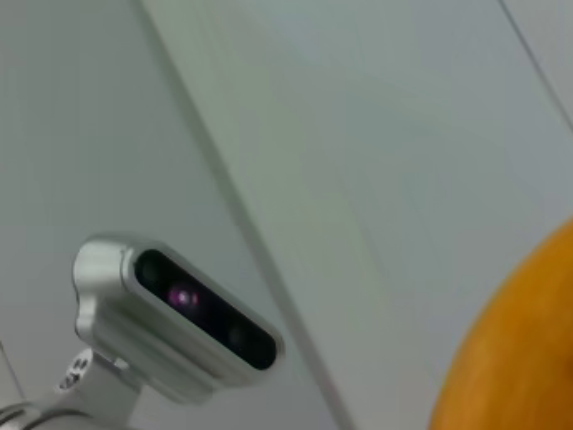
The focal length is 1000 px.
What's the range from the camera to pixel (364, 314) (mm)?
From the lens, pixel (364, 314) is about 1161 millimeters away.

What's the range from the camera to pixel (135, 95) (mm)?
From the lens, pixel (135, 95) is about 1456 millimeters away.

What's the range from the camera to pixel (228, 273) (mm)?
From the lens, pixel (228, 273) is about 1441 millimeters away.

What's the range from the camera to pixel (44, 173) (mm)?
From the lens, pixel (44, 173) is about 1433 millimeters away.

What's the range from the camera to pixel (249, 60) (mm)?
From the lens, pixel (249, 60) is about 1139 millimeters away.

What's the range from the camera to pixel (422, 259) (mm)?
From the lens, pixel (422, 259) is about 885 millimeters away.

